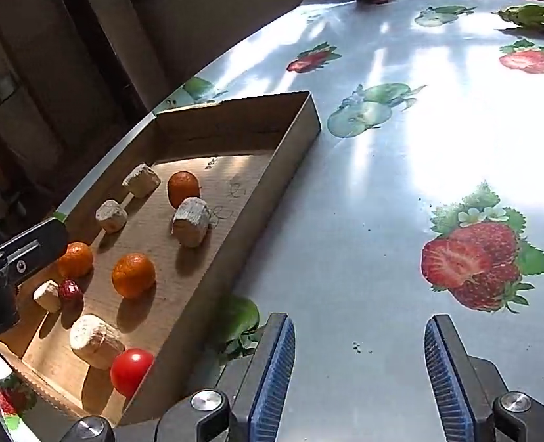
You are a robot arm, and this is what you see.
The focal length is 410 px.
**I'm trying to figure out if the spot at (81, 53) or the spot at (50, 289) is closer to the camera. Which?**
the spot at (50, 289)

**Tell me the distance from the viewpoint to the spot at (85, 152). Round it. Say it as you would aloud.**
one hundred forty-eight centimetres

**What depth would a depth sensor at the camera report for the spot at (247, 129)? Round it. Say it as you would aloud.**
thirty-nine centimetres

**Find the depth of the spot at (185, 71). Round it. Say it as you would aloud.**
two hundred nine centimetres

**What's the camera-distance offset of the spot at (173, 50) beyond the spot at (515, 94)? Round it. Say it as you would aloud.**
one hundred seventy-three centimetres

